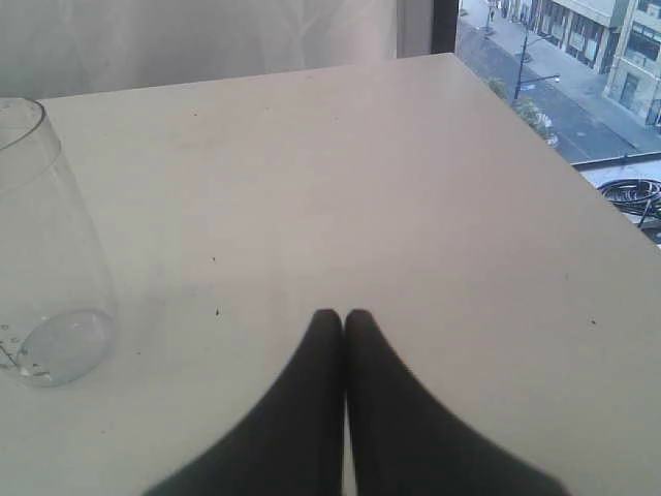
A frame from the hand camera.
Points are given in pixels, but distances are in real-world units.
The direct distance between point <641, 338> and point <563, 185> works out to 17.7 centimeters.
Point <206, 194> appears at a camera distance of 48.6 centimeters.
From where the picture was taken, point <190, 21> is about 78.3 centimeters away.
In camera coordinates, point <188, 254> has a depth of 41.4 centimeters.
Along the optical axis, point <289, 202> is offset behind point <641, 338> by 14.9 centimeters.
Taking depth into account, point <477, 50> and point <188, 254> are 239.3 centimeters apart.
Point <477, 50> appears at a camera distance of 247.8 centimeters.
